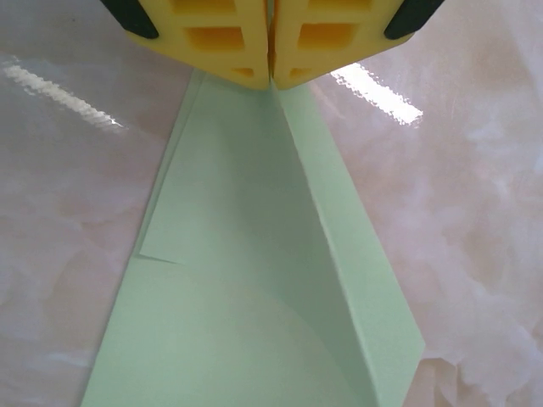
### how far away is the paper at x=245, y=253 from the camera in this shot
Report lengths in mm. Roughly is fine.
96 millimetres.

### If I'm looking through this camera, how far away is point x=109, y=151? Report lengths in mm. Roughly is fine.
87 millimetres.

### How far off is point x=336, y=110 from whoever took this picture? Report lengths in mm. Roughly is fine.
101 millimetres.

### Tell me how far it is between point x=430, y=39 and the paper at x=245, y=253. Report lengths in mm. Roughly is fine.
90 millimetres.

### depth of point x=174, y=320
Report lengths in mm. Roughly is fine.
92 millimetres.

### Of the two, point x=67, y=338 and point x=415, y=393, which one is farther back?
Point x=415, y=393.

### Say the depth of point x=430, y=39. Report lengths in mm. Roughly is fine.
107 millimetres.

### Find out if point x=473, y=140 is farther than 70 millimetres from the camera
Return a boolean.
True

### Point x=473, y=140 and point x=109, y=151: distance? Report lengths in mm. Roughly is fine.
114 millimetres.

